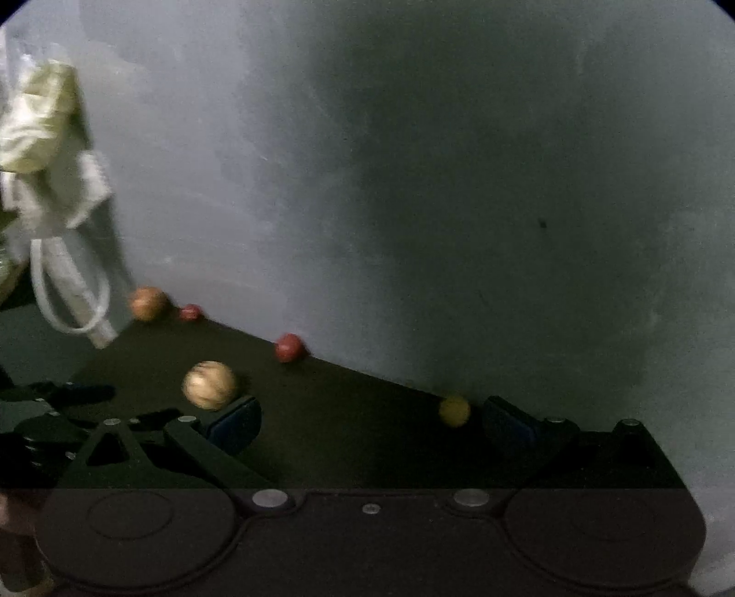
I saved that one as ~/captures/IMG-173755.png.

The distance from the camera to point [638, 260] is 14.6 cm.
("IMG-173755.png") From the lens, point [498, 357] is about 24.5 cm away.
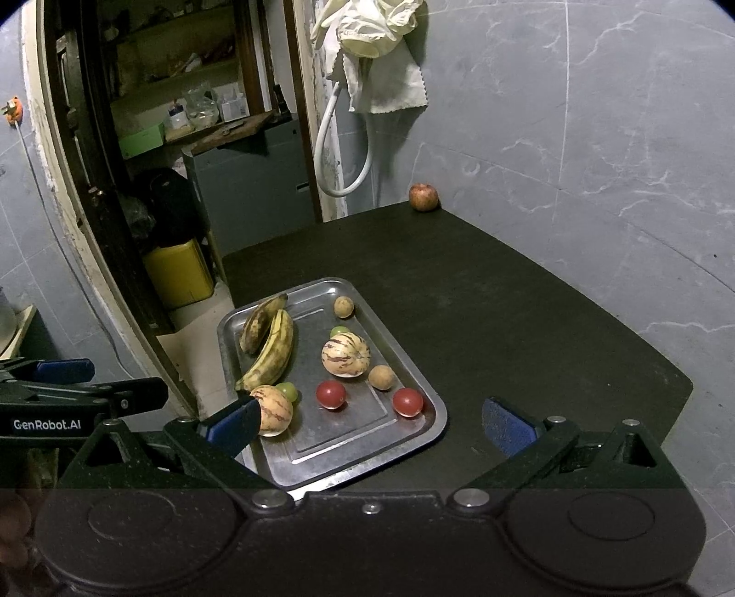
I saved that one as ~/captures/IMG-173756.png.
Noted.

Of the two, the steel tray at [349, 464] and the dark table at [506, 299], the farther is the dark table.
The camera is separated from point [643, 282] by 36.8 cm.
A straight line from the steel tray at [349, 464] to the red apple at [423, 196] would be 56.5 cm long.
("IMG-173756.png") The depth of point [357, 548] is 4.4 cm.
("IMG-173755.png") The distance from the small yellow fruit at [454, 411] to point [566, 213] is 17.1 cm.
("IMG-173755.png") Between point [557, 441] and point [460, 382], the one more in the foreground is point [557, 441].
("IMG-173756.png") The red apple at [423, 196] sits 69.0 cm from the camera.
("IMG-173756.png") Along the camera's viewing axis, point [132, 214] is 133.8 cm out.
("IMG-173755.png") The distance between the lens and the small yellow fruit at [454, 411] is 26.0 cm.
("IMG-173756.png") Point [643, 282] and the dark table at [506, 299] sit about 21.5 cm from each other.
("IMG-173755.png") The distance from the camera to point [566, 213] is 15.6 cm.
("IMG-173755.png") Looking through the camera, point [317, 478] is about 25.6 cm away.
